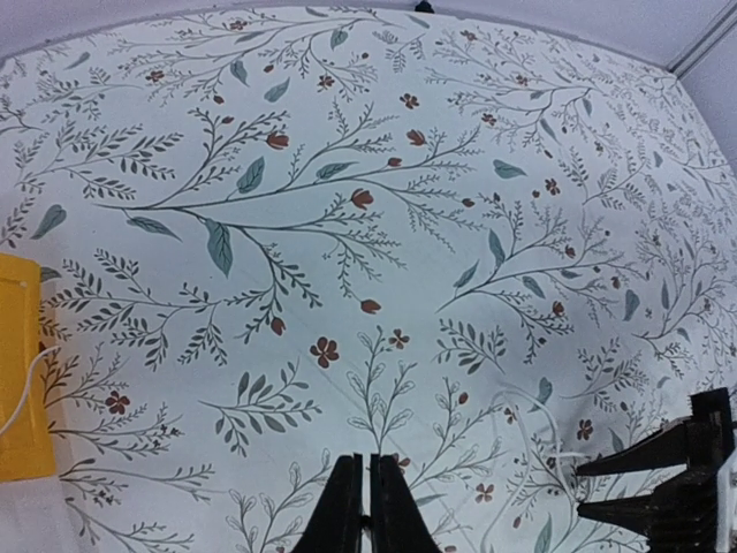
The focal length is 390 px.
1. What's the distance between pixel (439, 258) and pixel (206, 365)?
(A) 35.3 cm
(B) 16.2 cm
B
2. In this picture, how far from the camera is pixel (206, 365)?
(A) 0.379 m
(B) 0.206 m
B
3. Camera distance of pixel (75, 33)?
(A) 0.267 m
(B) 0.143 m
A
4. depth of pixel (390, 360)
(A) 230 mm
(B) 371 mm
A
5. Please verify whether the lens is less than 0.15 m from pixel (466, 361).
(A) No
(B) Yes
A
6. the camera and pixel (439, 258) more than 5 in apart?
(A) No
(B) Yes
B
